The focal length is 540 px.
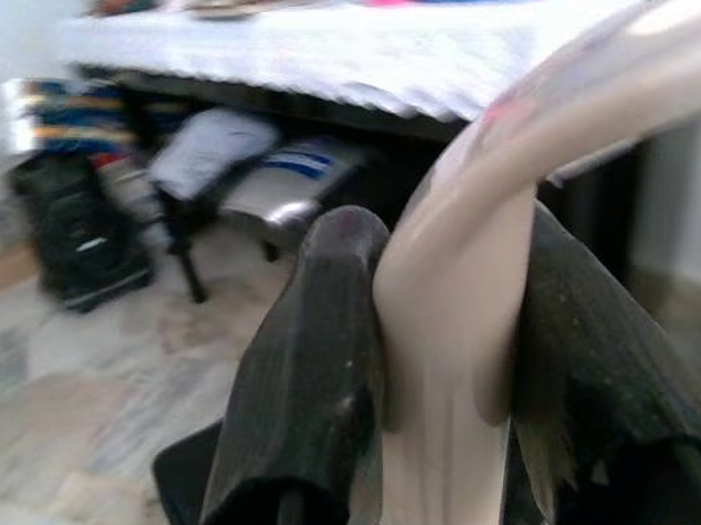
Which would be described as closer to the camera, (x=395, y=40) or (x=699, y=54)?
(x=699, y=54)

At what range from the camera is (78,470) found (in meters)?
1.004

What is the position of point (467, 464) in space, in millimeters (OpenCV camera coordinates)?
(18, 31, 82)

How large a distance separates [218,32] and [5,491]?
34.60 inches

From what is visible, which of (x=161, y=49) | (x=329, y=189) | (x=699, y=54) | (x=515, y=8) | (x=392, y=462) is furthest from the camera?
(x=161, y=49)

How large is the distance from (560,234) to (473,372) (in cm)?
2.3

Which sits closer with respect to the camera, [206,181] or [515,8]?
[515,8]

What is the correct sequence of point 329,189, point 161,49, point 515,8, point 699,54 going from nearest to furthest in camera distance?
point 699,54, point 515,8, point 329,189, point 161,49

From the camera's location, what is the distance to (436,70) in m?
0.606

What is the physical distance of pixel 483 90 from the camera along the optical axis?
570mm

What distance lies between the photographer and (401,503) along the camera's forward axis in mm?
89

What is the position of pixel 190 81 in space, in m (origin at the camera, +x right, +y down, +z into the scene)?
(-0.300, -0.341, 1.002)

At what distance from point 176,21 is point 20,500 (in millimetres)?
880

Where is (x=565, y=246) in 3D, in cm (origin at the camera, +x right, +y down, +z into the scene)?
(2.9, -0.2, 7.1)

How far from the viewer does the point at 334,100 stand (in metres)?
0.731

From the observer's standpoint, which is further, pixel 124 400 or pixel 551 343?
pixel 124 400

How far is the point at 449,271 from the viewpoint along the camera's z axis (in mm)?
61

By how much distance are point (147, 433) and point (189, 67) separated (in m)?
0.690

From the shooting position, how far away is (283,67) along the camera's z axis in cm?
79.1

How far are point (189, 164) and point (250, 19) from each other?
283 mm

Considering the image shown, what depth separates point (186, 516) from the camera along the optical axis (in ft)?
2.177

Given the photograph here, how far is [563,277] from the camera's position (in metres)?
0.065

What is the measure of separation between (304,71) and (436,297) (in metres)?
0.756
